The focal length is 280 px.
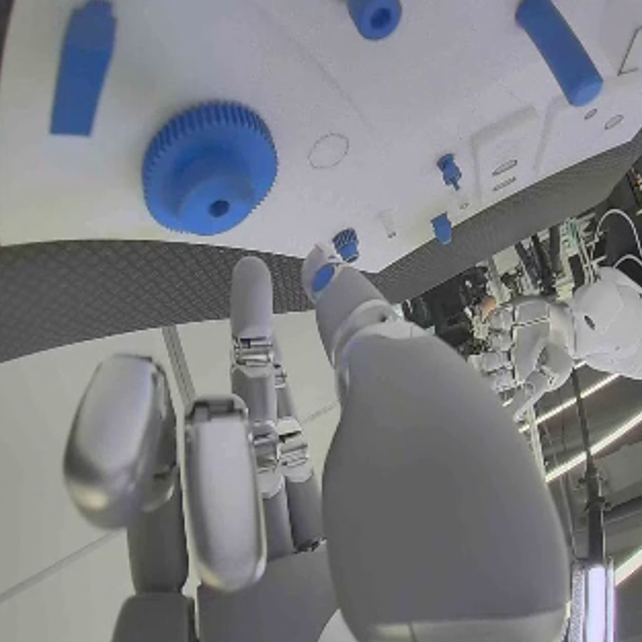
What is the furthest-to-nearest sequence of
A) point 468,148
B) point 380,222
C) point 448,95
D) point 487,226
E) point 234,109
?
point 487,226
point 380,222
point 468,148
point 448,95
point 234,109

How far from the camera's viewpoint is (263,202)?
0.535ft

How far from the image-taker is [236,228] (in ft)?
0.576

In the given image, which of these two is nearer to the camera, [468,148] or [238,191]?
[238,191]

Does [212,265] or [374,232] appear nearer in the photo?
[212,265]

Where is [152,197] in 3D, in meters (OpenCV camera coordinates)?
(-0.068, -0.042, 0.101)

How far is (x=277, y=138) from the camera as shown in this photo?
0.125 metres

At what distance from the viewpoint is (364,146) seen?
0.152m

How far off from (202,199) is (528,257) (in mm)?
889

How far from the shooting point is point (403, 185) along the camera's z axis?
20.7 centimetres

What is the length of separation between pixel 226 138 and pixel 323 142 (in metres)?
0.057

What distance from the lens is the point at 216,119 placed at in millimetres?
91

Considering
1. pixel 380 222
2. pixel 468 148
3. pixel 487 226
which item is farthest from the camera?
pixel 487 226

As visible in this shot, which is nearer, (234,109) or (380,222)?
(234,109)

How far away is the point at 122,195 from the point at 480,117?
0.663 feet

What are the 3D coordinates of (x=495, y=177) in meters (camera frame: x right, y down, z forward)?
(0.160, -0.116, 0.224)

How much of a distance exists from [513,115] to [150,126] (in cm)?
20.8

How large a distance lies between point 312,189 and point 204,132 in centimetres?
9.2

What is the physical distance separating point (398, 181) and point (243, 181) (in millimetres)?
132

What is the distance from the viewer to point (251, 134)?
0.102 meters

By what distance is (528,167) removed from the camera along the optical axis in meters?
0.218

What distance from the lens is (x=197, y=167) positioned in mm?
97

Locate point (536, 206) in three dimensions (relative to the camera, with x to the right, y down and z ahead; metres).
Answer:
(0.338, -0.165, 0.360)
